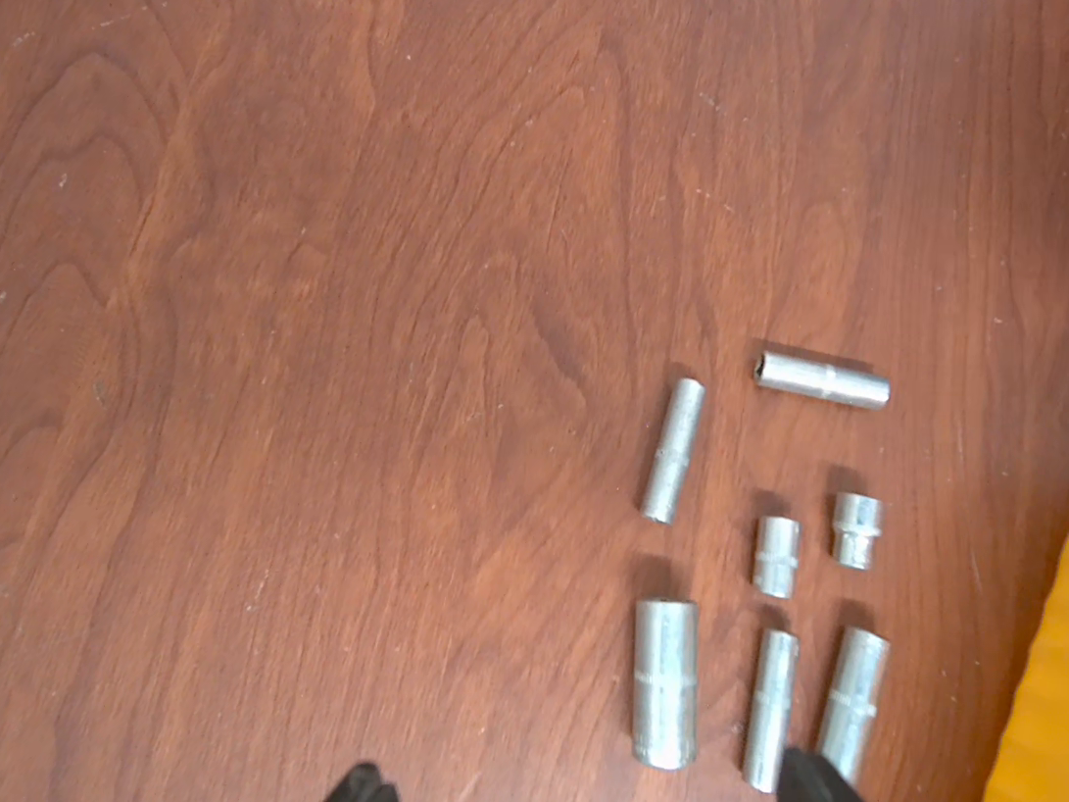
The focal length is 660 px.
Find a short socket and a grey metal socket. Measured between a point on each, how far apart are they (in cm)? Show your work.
Short socket: at (775, 562), depth ≈ 22.2 cm
Grey metal socket: at (690, 394), depth ≈ 23.1 cm
Difference in the image plane ≈ 5.9 cm
Depth difference = 23.1 - 22.2 = 0.9 cm
Straight-line distance = √(difference in the image plane² + depth difference²) = √(5.9² + 0.9²) = 6.0 cm
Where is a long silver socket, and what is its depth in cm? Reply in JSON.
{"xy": [663, 619], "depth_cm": 21.0}
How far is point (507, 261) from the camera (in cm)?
24.3
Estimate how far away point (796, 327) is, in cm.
25.0
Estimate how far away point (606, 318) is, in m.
0.243
